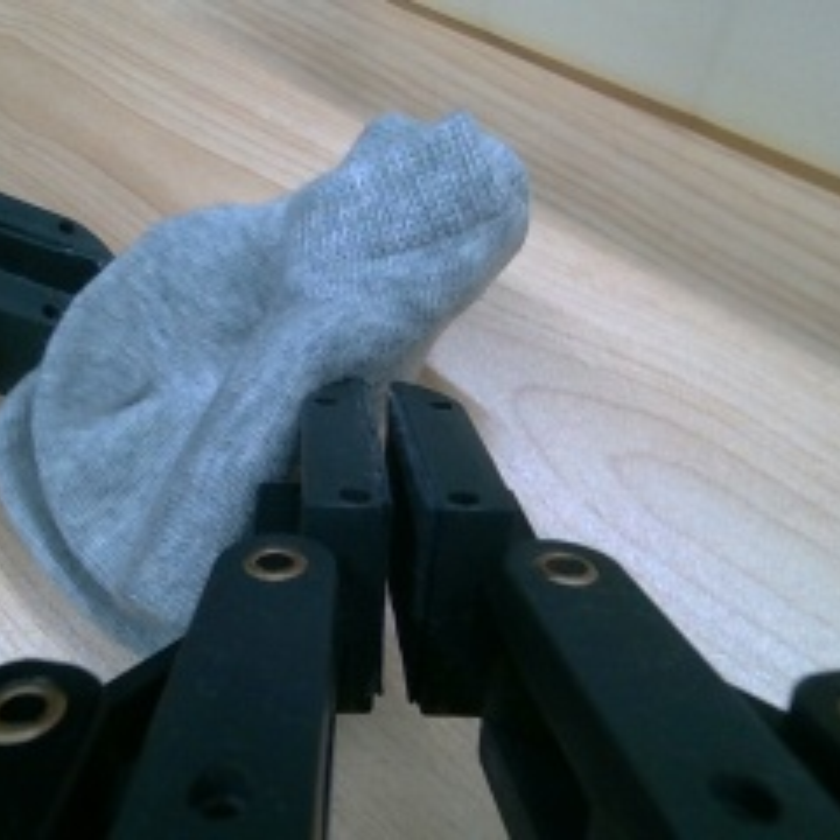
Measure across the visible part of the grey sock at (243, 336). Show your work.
Real size ≈ 7.7 cm
Opposite edges: (40, 562), (439, 120)
Size in the image = √((439 − 40)² + (562 − 120)²) = 595 px
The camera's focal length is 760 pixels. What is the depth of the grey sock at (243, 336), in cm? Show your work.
Distance from the camera = focal length × real size / size in the image = 760 × 7.7 / 595 = 9.8 cm
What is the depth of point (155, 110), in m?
0.196
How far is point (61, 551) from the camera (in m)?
0.105
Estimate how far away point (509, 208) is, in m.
0.090
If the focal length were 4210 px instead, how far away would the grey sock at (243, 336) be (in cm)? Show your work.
Distance from the camera = focal length × real size / size in the image = 4210 × 7.7 / 595 = 54.5 cm
